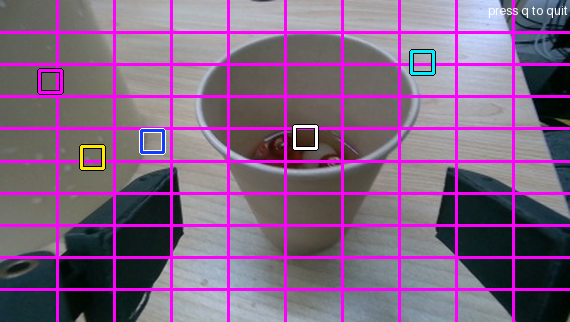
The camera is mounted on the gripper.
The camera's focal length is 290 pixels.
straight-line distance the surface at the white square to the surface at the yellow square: 11.2 centimeters
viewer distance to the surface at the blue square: 20.1 centimeters
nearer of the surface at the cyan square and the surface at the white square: the surface at the white square
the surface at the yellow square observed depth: 15.1 centimeters
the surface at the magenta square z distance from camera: 12.3 centimeters
